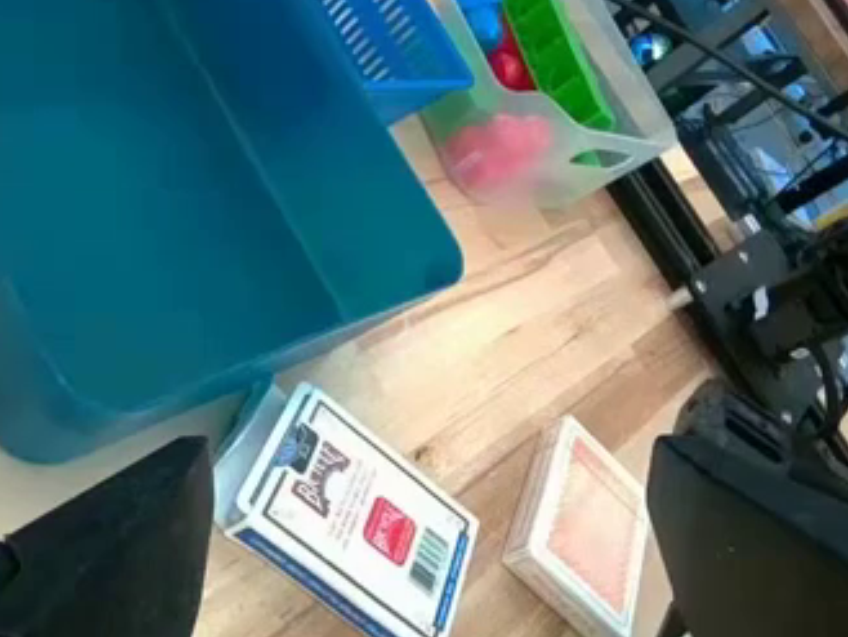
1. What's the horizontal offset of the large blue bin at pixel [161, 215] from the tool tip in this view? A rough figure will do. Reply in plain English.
Lining my fingers up with the large blue bin at pixel [161, 215] takes a sideways move of 0.10 m to the left.
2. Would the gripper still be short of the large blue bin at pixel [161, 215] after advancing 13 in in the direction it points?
no
